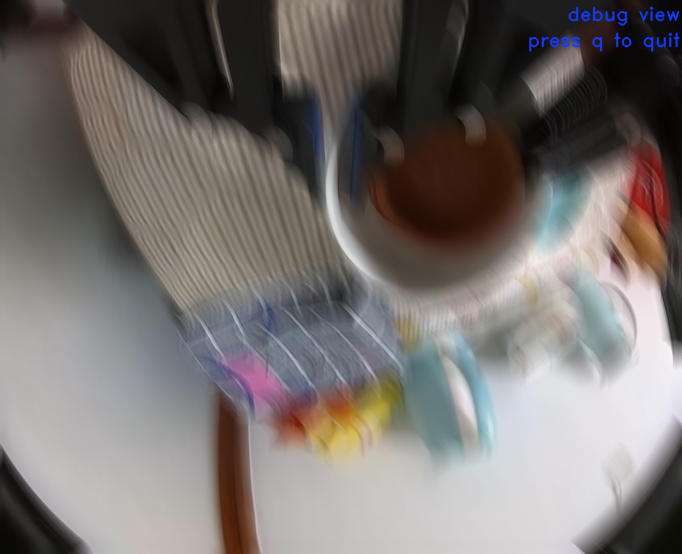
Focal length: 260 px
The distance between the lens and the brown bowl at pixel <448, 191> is 116 millimeters.
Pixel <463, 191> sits 114 millimeters from the camera.
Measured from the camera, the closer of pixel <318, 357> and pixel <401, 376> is pixel <318, 357>.
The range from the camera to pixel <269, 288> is 301 millimeters.
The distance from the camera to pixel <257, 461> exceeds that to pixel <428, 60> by 406 millimeters.
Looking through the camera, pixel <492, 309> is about 382 millimeters away.
